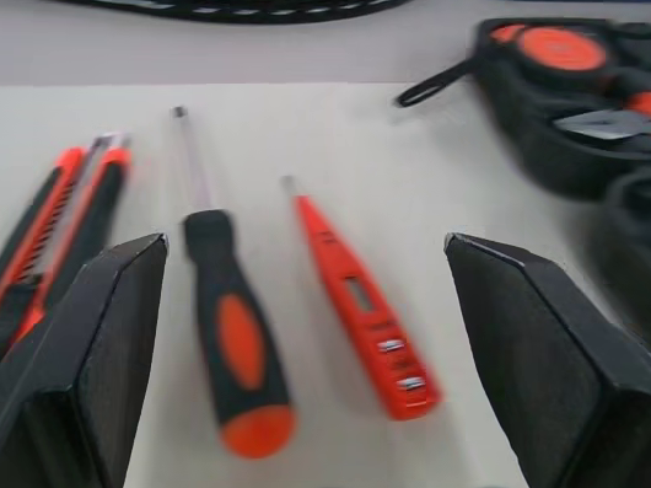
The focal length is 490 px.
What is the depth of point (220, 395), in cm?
13.7
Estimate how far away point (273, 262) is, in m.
0.189
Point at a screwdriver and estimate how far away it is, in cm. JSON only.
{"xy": [404, 384], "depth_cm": 14.6}
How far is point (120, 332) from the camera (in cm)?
7.3
